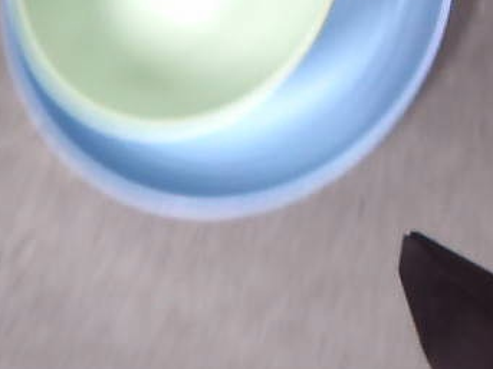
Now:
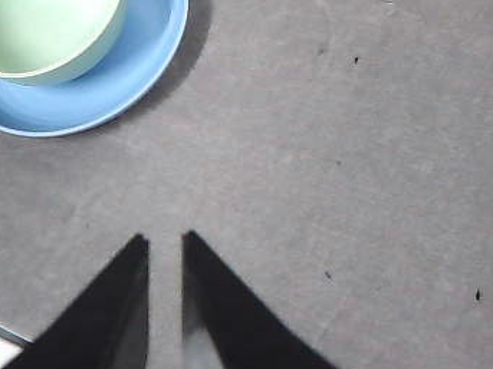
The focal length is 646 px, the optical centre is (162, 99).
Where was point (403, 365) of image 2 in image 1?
out of view
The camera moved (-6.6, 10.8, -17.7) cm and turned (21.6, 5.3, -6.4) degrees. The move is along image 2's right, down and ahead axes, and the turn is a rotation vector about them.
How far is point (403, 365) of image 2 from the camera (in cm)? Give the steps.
Match in image 1: out of view, so can't triangulate
Estimated depth ~ 35.9 cm
